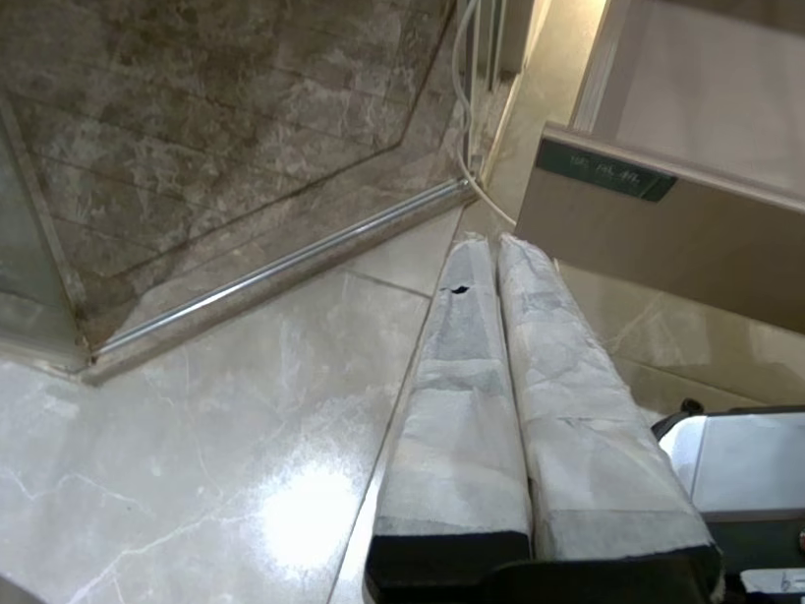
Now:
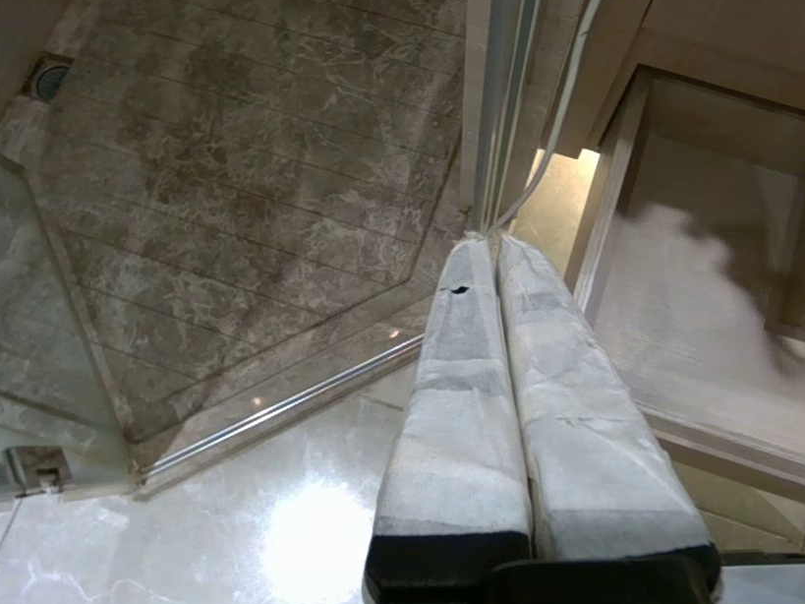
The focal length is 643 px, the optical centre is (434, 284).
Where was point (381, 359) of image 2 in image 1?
[368, 224]
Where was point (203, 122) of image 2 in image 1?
out of view
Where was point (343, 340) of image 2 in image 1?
[325, 206]
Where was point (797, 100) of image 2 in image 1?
out of view
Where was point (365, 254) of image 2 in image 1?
[350, 116]
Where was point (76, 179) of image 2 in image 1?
[28, 42]
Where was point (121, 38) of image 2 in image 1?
out of view
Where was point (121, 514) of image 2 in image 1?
[70, 402]
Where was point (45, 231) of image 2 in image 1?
out of view
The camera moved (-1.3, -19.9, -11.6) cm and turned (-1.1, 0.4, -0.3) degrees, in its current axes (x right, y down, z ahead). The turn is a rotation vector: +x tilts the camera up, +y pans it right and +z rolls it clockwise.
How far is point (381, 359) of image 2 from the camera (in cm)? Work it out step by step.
Same point in image 1: (368, 224)
Lens distortion: small
With the camera's turn undone = (368, 224) rotated by (1.1, -0.4, 0.3) degrees = (364, 211)
Shift in y = 211 - 359 = -148 px
Pixels from centre = 211 - 284 = -73 px
Depth = (focal length * move down - pixels from centre * move ahead) / shift = (643 * (-19.9) - (-73) * (-11.6)) / (-148) = (-12795.7 - 846.8) / (-148) = -13642.5 / (-148) = 92.2 cm
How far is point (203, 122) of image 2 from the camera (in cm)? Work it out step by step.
Same point in image 1: out of view, so can't triangulate
Depth ≈ 104.5 cm
